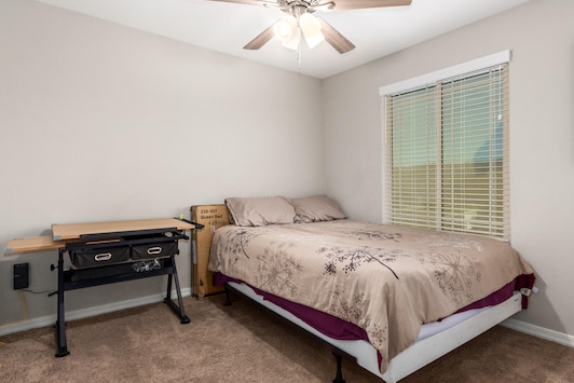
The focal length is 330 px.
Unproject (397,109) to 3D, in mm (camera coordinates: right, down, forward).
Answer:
(1173, -864, 3415)

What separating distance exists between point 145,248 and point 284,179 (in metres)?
1.95

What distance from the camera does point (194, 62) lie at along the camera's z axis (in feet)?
11.0

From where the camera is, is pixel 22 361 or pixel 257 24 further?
pixel 257 24

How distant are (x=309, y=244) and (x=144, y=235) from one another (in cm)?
129

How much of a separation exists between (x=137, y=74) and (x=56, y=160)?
1.01 metres

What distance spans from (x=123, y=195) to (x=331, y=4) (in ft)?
7.53

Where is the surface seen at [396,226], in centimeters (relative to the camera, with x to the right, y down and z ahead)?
(110, 35, 321)

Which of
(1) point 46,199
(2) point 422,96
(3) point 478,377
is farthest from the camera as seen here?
(2) point 422,96

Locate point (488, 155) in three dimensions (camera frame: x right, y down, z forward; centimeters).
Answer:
(168, -30, 266)

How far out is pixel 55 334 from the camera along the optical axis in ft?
8.02

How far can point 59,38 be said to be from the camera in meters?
2.72

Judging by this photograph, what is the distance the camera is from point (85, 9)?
2737 mm

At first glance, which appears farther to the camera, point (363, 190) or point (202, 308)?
point (363, 190)

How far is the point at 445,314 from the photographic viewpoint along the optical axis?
1.63 metres

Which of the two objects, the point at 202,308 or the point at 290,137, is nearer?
the point at 202,308

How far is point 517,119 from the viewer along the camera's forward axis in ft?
7.99

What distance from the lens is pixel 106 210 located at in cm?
289

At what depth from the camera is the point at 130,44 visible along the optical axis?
3014mm

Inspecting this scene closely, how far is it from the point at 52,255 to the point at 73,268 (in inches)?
19.8

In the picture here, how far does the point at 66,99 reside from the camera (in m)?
2.74

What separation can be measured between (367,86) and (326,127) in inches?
31.5

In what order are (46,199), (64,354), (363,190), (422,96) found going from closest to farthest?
(64,354), (46,199), (422,96), (363,190)
